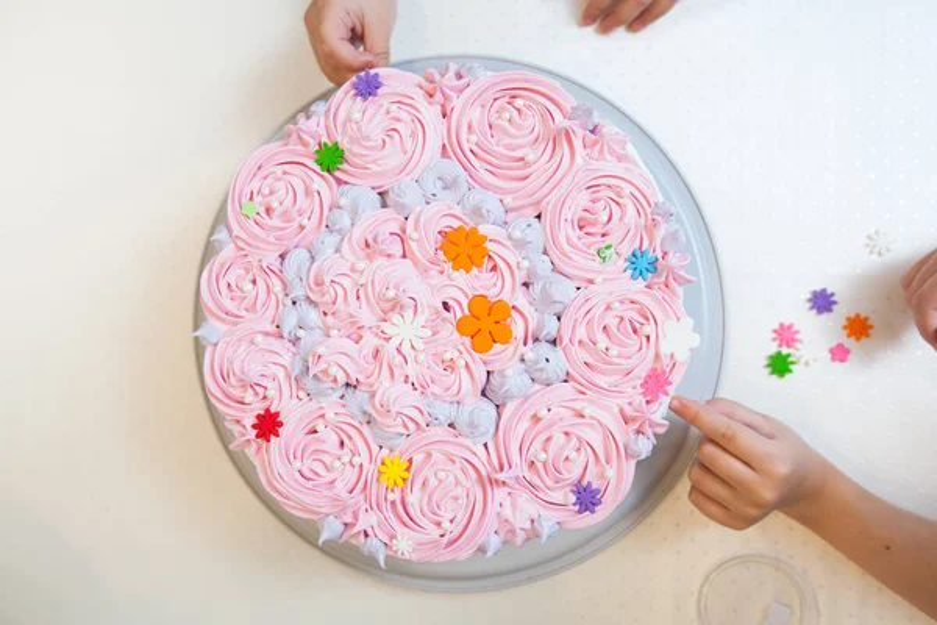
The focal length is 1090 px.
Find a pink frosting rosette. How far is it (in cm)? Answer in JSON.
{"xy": [514, 138], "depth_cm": 67.9}
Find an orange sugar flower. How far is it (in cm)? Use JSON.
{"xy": [486, 324], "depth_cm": 66.0}
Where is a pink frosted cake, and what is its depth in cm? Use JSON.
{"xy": [445, 314], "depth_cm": 66.3}
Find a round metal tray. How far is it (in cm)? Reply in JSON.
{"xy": [648, 469], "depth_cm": 72.6}
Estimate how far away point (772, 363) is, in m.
0.757
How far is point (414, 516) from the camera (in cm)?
66.2
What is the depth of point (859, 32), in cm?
77.6
